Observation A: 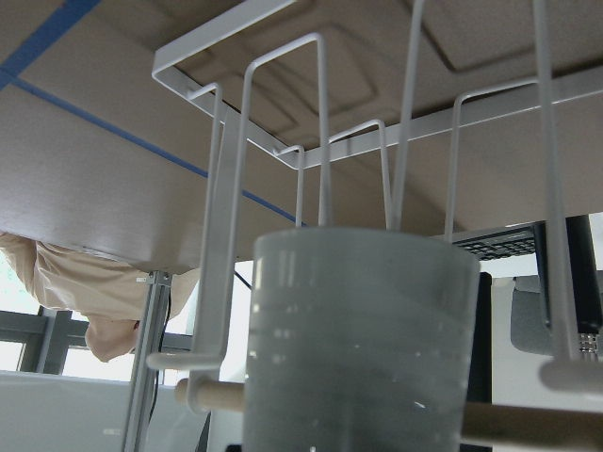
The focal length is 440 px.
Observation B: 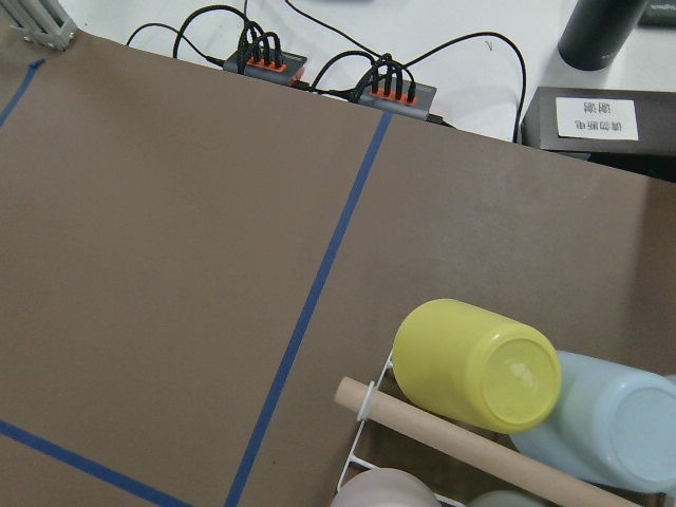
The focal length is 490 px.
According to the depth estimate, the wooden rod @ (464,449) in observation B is twenty-two centimetres from the camera.
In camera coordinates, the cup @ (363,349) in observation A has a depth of eleven centimetres.
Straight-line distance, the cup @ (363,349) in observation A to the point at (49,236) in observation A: sixty-two centimetres.
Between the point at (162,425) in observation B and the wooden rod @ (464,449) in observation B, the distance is twenty-eight centimetres.
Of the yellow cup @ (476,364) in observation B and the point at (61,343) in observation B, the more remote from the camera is the point at (61,343) in observation B.
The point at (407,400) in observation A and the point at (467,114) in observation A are twenty centimetres apart.
